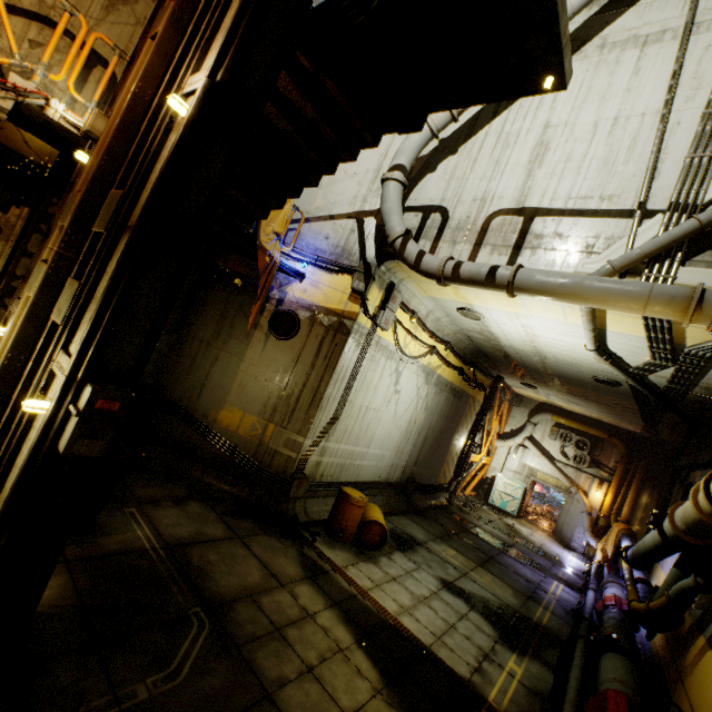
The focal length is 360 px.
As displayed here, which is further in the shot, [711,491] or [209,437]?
[209,437]

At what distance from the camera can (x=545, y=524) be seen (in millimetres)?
22312

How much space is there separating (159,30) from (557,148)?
289 inches

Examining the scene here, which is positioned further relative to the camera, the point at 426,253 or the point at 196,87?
the point at 426,253

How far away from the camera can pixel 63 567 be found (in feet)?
16.1

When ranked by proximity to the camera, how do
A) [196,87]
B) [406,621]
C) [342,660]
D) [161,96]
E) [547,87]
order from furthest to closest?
[406,621] → [342,660] → [547,87] → [161,96] → [196,87]

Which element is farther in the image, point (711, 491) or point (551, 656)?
point (551, 656)

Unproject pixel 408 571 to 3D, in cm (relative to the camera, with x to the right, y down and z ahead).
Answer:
(134, 544, 900)

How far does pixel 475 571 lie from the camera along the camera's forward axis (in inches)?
424

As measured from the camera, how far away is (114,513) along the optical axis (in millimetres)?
6492

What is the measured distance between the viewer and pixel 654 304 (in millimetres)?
5266

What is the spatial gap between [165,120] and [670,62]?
889 centimetres

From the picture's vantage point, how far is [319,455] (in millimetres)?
9703

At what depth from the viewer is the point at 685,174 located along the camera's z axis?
19.2 feet

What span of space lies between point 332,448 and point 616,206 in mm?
8381

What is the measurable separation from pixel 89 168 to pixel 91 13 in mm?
4243

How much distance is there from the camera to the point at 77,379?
315 centimetres

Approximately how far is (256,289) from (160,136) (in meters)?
5.92

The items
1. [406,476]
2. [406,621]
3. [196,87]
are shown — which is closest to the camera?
[196,87]

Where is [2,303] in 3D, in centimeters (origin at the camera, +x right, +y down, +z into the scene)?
(-636, -95, 641)

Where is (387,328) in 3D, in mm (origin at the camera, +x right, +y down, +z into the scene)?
(900, -773, 10102)

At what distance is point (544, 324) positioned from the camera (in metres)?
9.24

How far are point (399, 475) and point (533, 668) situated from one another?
7.00 meters
